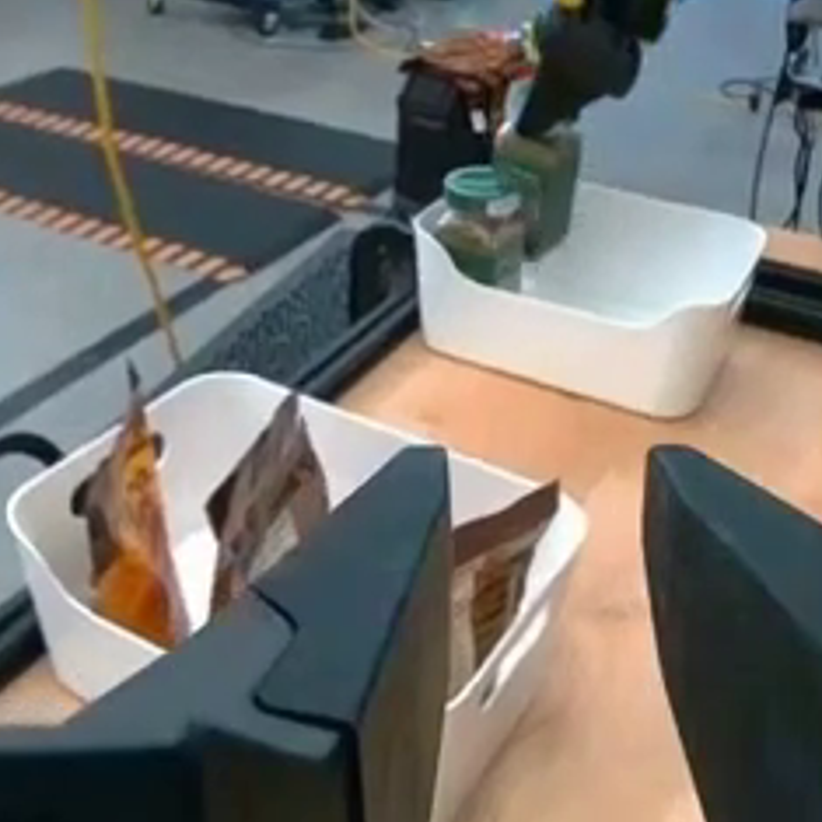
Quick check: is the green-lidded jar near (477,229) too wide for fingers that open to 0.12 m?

no

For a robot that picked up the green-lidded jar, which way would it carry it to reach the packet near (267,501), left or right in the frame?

left

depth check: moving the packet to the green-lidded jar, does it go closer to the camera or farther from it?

farther

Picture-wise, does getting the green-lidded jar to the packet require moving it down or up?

down

